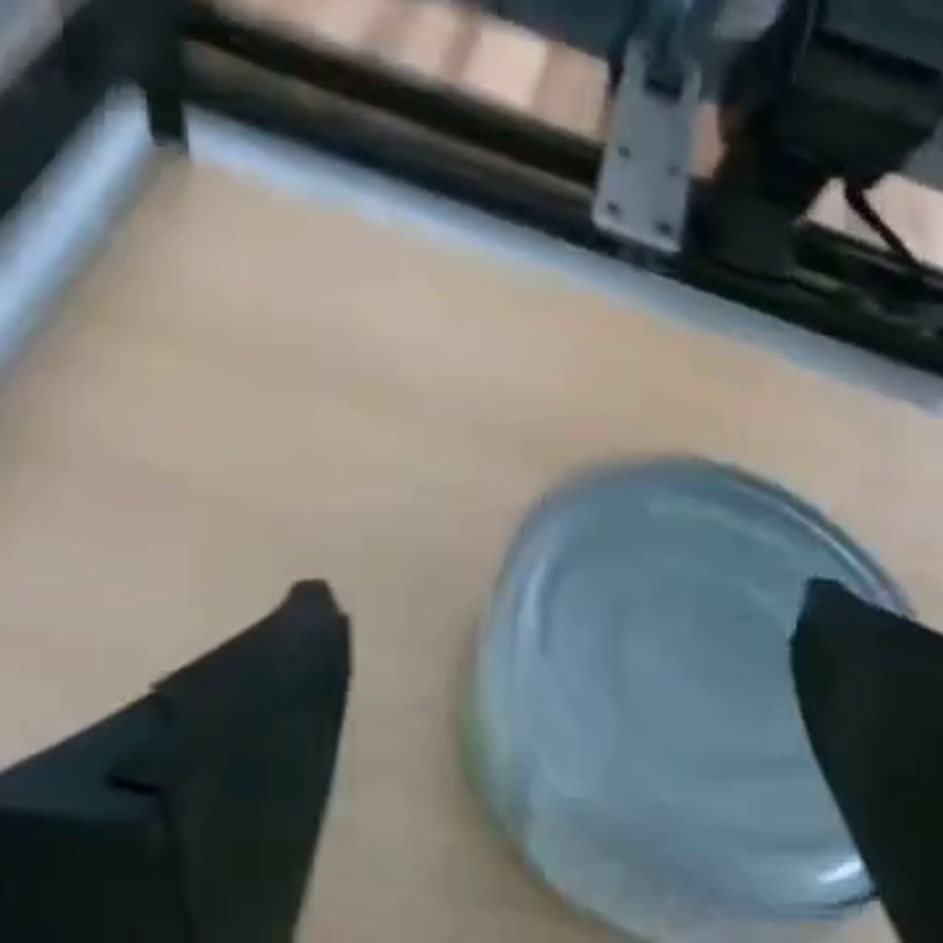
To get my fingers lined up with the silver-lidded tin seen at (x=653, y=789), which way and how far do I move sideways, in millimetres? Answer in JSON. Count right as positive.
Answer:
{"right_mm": 15}
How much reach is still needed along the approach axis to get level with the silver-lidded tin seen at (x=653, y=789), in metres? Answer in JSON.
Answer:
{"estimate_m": 0.010}
